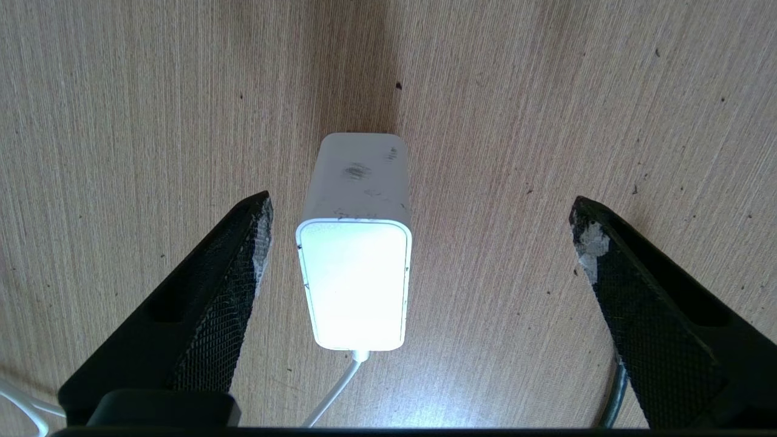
Along the viewing direction, how far away is the small white cube-shaped adapter at column 354, row 241? Roughly is fine. Reply in plain English.
Around 9 cm.

How wide is the small white cube-shaped adapter at column 354, row 241, for grasping purposes? Roughly is fine. Reply in plain English.
I'd estimate 3 cm.

What is the length of the small white cube-shaped adapter at column 354, row 241 at its widest or tallest, whichever is longer? Roughly is fine. Reply in plain English.
6 cm end to end.

